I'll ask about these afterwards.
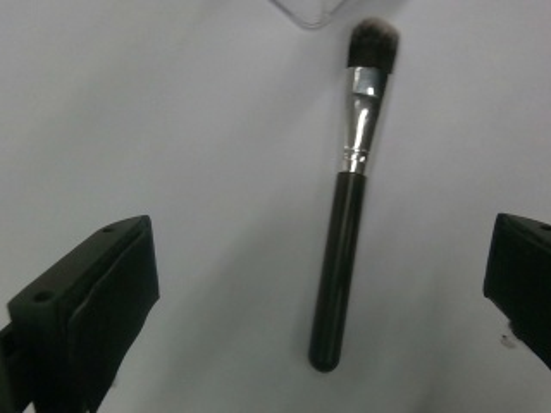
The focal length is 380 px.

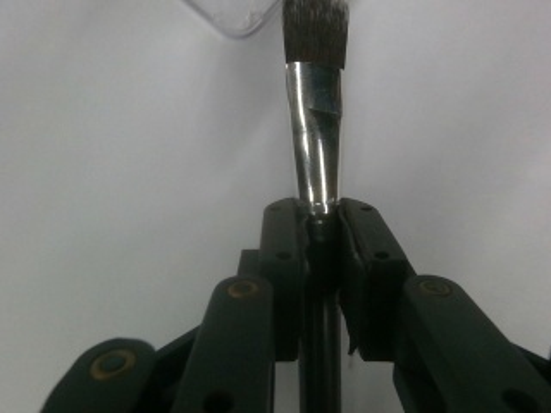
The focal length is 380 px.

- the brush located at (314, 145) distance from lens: 83 millimetres.
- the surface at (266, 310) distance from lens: 61 millimetres.
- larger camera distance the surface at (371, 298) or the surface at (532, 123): The surface at (532, 123).
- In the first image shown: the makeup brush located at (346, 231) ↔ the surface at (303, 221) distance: 19 millimetres.
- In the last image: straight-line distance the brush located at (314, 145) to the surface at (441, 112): 67 millimetres.
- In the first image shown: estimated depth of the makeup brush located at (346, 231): 141 millimetres.
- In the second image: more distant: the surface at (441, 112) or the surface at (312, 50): The surface at (441, 112).
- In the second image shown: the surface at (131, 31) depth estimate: 121 millimetres.
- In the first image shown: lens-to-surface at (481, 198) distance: 148 millimetres.
